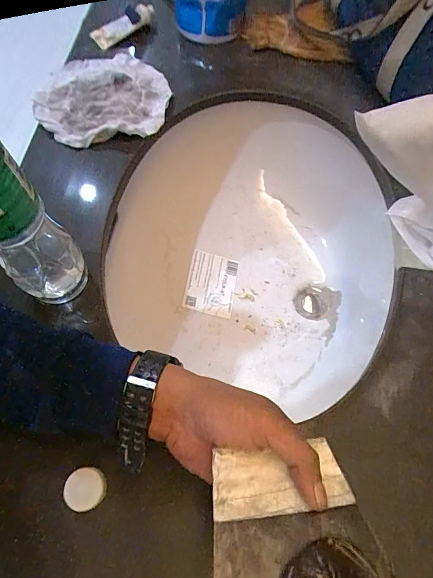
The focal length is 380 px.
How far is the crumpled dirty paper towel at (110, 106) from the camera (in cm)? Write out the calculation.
Endpoints: (33, 112), (170, 87)
Actual size ≈ 18.3 cm
Size in the image = √((170 − 33)² + (112 − 87)²) = 139 px
Depth = focal length × actual size ÷ size in the image = 380 × 18.3 ÷ 139 = 50.0 cm
